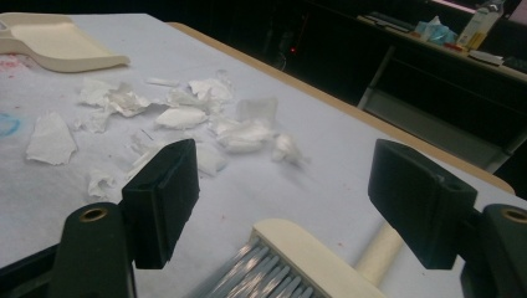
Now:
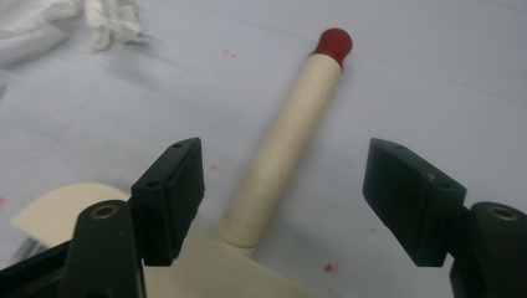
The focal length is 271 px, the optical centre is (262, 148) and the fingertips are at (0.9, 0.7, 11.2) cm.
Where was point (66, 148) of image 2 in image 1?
[257, 203]
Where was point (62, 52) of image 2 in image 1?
[255, 156]
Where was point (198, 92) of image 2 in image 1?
[329, 201]
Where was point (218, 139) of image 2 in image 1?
[342, 229]
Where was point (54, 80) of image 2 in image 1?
[252, 167]
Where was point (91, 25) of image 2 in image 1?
[279, 148]
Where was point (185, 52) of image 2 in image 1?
[322, 178]
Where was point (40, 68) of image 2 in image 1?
[246, 160]
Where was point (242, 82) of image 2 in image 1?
[354, 204]
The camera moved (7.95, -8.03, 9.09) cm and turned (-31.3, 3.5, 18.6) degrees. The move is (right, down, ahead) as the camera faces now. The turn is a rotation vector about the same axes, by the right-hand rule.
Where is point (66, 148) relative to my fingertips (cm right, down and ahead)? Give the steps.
Match in image 1: (257, 203)
Lens distortion: small
With the camera's turn undone = (257, 203) rotated by (31.3, -3.5, -18.6) degrees = (233, 55)
Shift in x = 233 - 66 = 167 px
Pixels from centre = 233 - 262 = -29 px
Depth = (focal length × move right - pixels from centre × move ahead) / shift = (271 × 7.95 - (-29) × 9.09) / 167 = (2154.45 - (-263.61)) / 167 = 2418.06 / 167 = 14.5 cm
Right of the camera = (x - centre x) × depth / focal length = (66 - 262) × 14.5 / 271 = -10.5 cm
Down from the camera = (y - centre y) × depth / focal length = (148 - 148) × 14.5 / 271 = 0.0 cm
From the fingertips = (right, down, depth) - fingertips = (-10.5, 0.0, 14.5) - (0.9, 0.7, 11.2) = (-11.4, -0.7, 3.3) cm
Between the fingers? no
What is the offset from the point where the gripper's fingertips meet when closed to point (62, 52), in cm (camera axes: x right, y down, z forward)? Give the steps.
Match in image 1: (255, 156)
Lens distortion: small
With the camera's turn undone = (255, 156) rotated by (31.3, -3.5, -18.6) degrees = (213, 2)
Shift in x = 213 - 62 = 151 px
Pixels from centre = 213 - 262 = -49 px
Depth = (focal length × move right - pixels from centre × move ahead) / shift = (271 × 7.95 - (-49) × 9.09) / 151 = (2154.45 - (-445.41)) / 151 = 2599.86 / 151 = 17.2 cm
Right of the camera ≈ -12.8 cm
Down from the camera ≈ -6.2 cm
From the fingertips = (right, down, depth) - fingertips = (-12.8, -6.2, 17.2) - (0.9, 0.7, 11.2) = (-13.7, -6.9, 6.0) cm
Between the fingers? no
